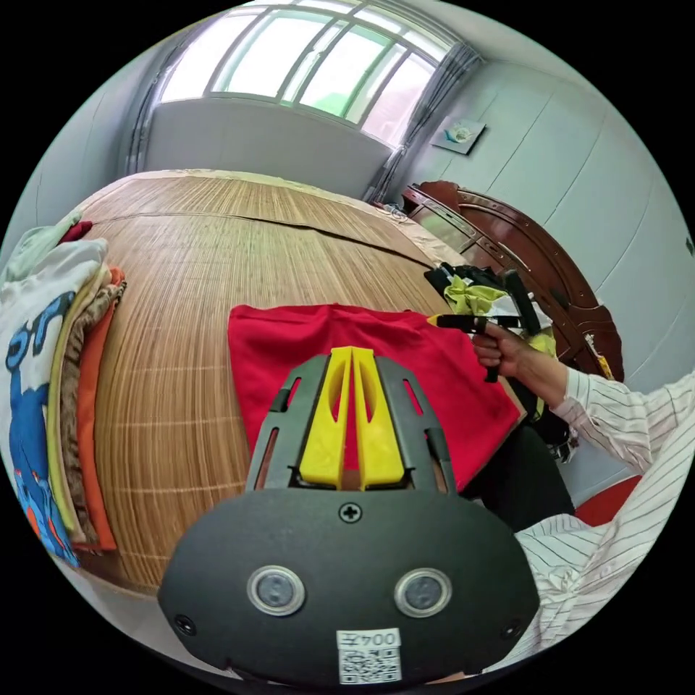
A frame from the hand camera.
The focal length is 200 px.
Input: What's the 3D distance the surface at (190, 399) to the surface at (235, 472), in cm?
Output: about 11.7 centimeters
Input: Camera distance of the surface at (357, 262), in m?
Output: about 0.708 meters
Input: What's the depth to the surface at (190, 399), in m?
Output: about 0.226 meters
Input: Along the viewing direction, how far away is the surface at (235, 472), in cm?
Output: about 20.2 centimeters
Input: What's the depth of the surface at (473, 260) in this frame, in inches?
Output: about 55.3 inches
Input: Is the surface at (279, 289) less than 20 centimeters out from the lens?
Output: no
